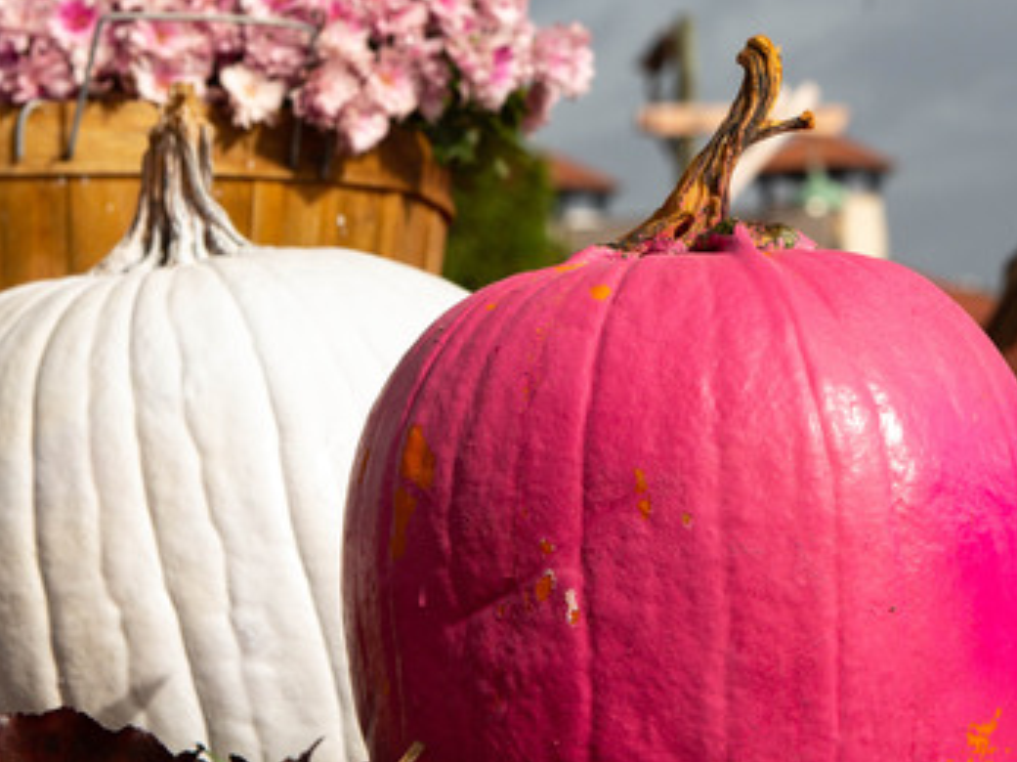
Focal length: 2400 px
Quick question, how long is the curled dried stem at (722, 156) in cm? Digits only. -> 7.4
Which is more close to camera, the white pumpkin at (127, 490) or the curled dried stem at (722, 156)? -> curled dried stem
